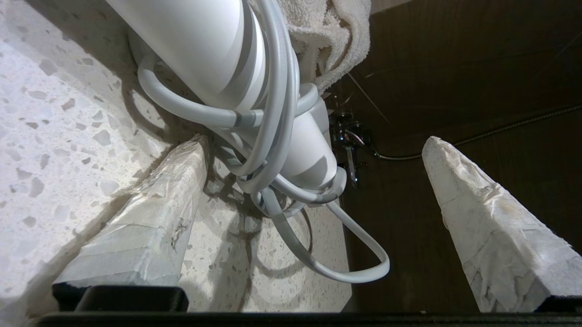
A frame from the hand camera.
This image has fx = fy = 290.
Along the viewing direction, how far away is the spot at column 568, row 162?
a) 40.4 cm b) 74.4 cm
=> b) 74.4 cm
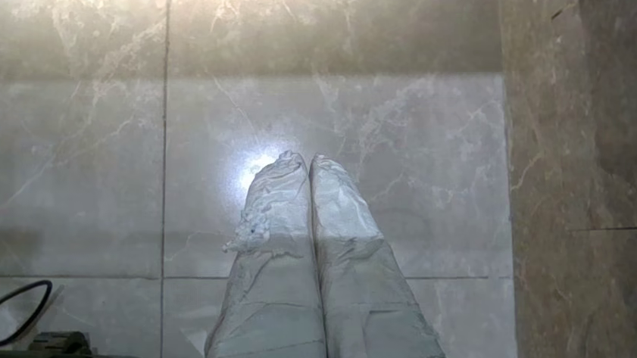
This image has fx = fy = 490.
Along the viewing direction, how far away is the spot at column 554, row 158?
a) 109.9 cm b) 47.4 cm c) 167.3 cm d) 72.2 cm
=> d) 72.2 cm
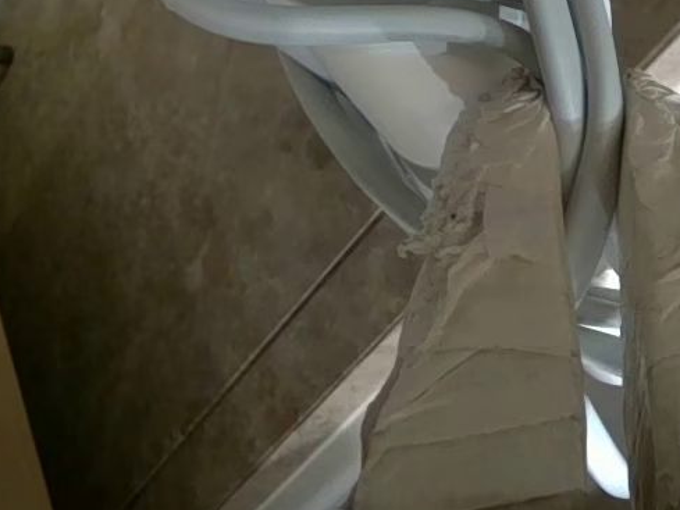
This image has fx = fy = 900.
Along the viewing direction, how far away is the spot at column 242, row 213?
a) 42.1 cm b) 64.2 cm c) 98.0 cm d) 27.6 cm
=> b) 64.2 cm
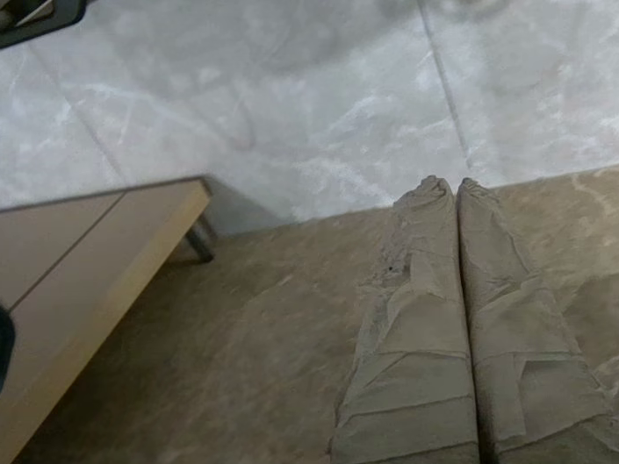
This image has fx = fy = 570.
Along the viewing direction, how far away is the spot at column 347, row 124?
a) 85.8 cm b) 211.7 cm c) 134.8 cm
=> a) 85.8 cm
